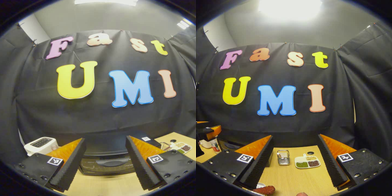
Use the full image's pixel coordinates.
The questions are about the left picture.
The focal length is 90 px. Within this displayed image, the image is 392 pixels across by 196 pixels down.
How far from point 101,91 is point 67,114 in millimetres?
321

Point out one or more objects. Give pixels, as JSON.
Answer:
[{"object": "black glass-fronted electric oven", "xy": [106, 160]}]

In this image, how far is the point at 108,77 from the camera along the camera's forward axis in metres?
0.655

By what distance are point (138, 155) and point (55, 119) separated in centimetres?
66.3

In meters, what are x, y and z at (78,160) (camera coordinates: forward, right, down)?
(0.089, -0.028, 0.098)

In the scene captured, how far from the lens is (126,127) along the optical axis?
602 mm

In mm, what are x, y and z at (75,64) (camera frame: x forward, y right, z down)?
(678, -197, -323)

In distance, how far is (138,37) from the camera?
733 mm

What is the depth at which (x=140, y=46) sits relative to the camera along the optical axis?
71.4cm

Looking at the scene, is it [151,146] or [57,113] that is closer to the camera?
[151,146]

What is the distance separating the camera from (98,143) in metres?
0.360

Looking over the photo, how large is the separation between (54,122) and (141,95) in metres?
0.742

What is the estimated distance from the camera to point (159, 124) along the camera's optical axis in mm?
596

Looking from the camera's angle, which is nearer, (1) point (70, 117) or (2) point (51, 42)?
(1) point (70, 117)

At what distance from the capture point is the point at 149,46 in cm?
72.4

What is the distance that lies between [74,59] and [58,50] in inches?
11.39

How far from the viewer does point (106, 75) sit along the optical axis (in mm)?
656

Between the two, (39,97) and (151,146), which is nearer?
(151,146)
